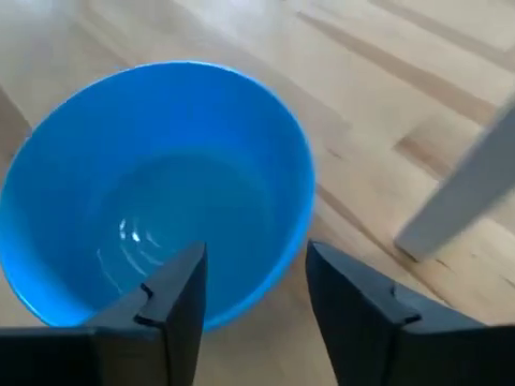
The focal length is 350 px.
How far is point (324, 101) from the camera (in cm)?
19.8
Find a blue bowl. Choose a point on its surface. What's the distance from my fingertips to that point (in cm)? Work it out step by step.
Where the fingertips would meet: pixel (261, 254), depth ~ 10.9 cm
Blue bowl: pixel (162, 165), depth ~ 18.0 cm
Ahead = object depth - fingertip depth = 18.0 - 10.9 = 7.1 cm
Right of the fingertips ~ -4.4 cm
Down from the fingertips ~ -3.4 cm
Straight-line distance = sqrt(ahead**2 + right**2 + down**2) = sqrt(7.1**2 + (-4.4)**2 + (-3.4)**2) = 9.0 cm
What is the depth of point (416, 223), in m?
0.130
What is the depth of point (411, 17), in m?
0.222
